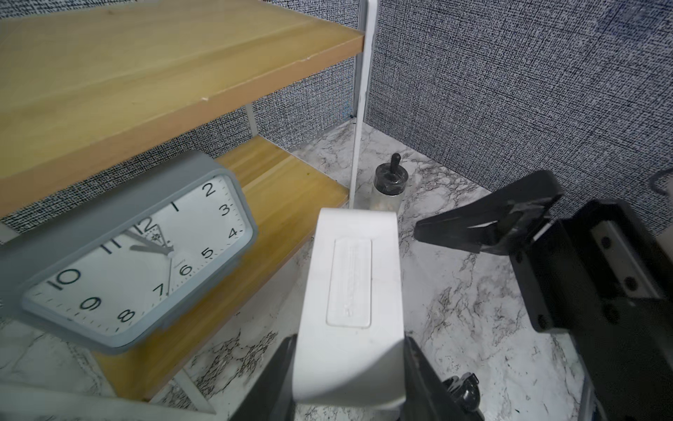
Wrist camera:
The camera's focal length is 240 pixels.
Query: What's the camera depth reading for the spot at (133, 357)?
Result: Close to 7.4 in.
Query: What's the camera depth reading for the spot at (553, 61)?
Result: Close to 17.6 in.
Query: What's the camera depth reading for the spot at (234, 258)?
Result: Close to 9.5 in.
Query: What's the camera depth reading for the spot at (415, 372)?
Result: Close to 2.9 in.
Query: What's the camera depth reading for the spot at (263, 248)?
Result: Close to 10.1 in.
Query: What's the camera depth reading for the spot at (483, 80)?
Result: Close to 21.1 in.
Query: So how far away from us is the spot at (217, 380) in this picture?
Result: About 12.3 in from the camera.
